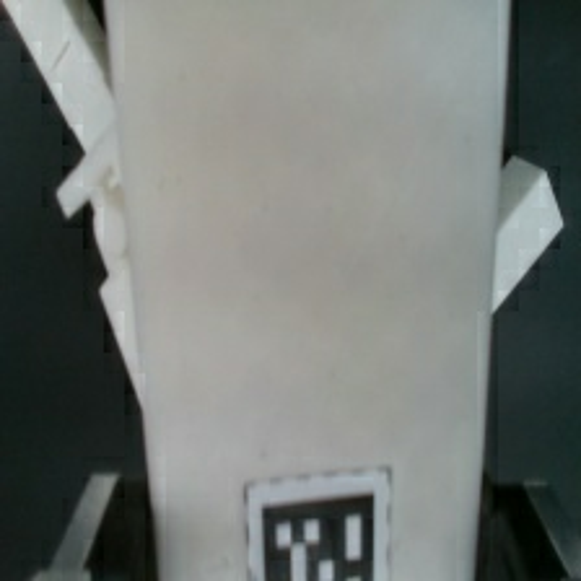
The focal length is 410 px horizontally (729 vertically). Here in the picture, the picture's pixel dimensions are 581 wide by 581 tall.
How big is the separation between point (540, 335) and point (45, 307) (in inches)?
11.62

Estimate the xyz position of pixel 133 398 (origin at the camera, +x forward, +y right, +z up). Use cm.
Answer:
(24.8, -9.7, -3.8)

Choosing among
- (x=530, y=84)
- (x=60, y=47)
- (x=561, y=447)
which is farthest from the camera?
(x=561, y=447)

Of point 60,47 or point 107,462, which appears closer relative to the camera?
point 60,47

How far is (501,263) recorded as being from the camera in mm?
214

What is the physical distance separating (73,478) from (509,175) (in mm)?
277

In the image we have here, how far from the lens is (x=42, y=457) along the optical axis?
251mm

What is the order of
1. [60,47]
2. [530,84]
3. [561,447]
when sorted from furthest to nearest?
[561,447] > [530,84] > [60,47]

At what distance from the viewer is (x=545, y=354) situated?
256 mm

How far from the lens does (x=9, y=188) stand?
222mm

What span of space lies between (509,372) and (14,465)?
1.008 feet

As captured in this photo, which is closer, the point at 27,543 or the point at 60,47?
the point at 60,47

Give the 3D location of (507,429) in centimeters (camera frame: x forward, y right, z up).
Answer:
(26.4, 13.6, -5.2)

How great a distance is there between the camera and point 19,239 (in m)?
0.23

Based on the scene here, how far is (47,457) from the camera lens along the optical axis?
0.825 feet

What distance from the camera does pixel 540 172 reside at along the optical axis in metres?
0.21

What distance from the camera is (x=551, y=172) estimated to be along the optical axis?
0.24 metres

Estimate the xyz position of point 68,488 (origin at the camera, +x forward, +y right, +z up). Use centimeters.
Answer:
(25.6, -14.0, -7.1)

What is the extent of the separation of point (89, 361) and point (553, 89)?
11.00 inches

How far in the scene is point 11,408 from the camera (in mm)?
244

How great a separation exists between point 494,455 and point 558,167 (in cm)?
10.7

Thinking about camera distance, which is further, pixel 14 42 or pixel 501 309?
pixel 501 309

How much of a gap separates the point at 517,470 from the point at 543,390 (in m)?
0.03
